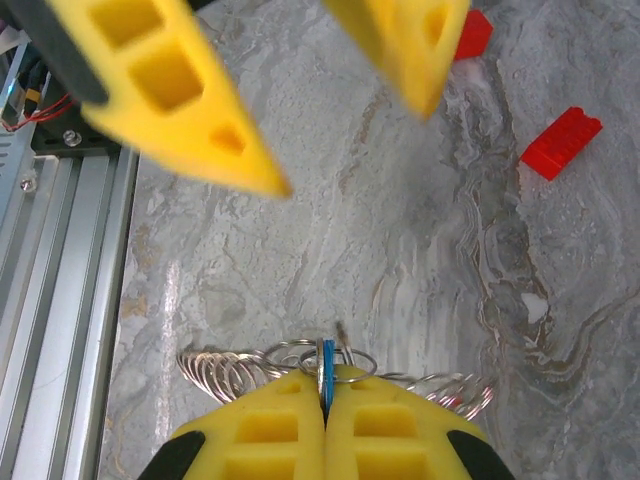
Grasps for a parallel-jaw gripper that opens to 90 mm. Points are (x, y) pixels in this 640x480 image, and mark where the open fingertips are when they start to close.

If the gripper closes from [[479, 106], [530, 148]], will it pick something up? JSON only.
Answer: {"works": false, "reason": "finger_hits_object"}

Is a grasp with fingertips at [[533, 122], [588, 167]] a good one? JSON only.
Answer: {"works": true}

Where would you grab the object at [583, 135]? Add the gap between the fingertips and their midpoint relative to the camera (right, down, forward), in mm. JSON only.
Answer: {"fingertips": [[530, 129], [584, 166]], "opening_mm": 54, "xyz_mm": [201, -79, 329]}

